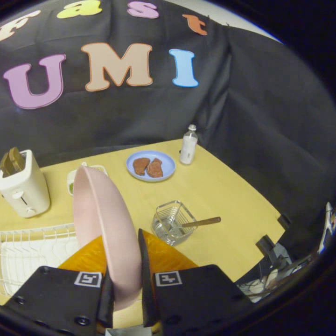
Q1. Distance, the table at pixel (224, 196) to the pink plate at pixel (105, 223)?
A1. That's roughly 55.9 cm.

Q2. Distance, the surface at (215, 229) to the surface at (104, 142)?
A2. That's roughly 73.1 cm.

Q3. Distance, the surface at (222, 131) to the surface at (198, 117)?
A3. That's roughly 31.6 cm.

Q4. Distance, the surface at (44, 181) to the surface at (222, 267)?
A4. That's roughly 68.9 cm.

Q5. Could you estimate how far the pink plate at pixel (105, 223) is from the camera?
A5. Close to 8.1 cm.

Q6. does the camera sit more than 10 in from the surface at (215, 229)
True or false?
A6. True.

